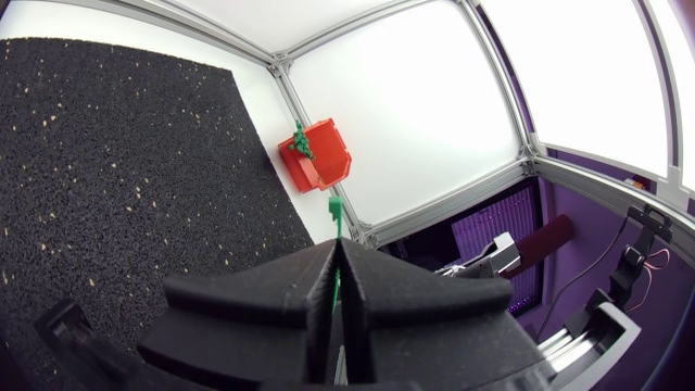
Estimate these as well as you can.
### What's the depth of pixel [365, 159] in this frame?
33.8 inches

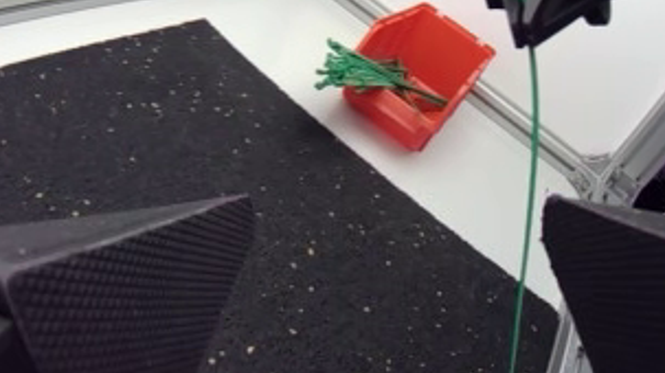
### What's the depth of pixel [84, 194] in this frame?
15.0 inches

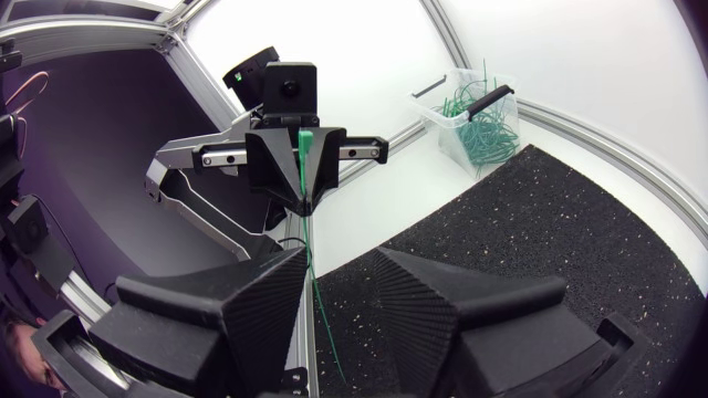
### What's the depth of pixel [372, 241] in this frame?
21.7 inches

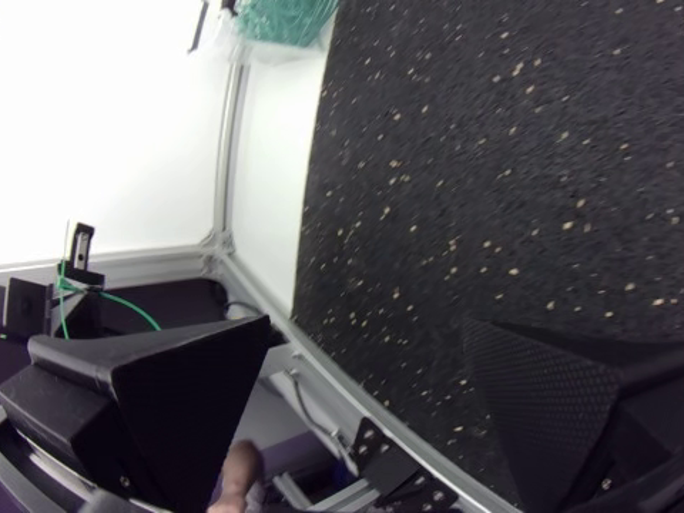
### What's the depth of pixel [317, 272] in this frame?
18.0 inches

